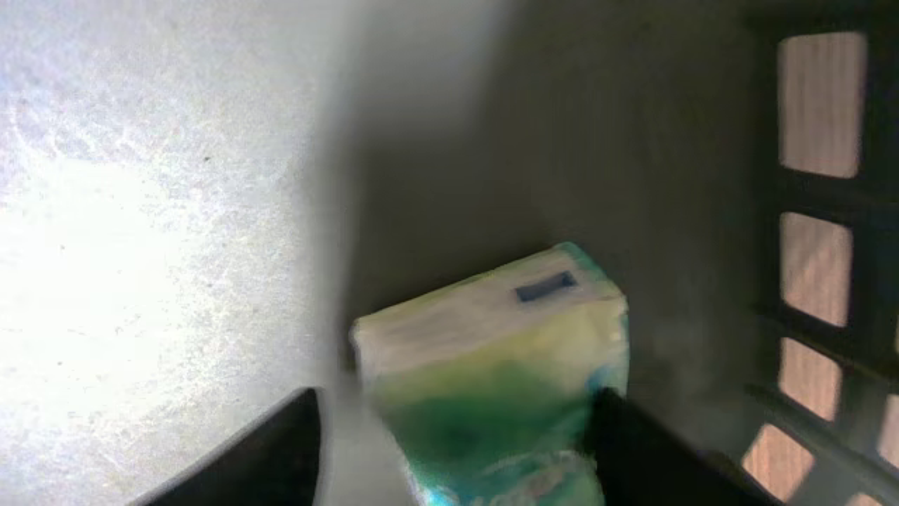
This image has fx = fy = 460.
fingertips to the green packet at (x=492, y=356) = 2.5 centimeters.
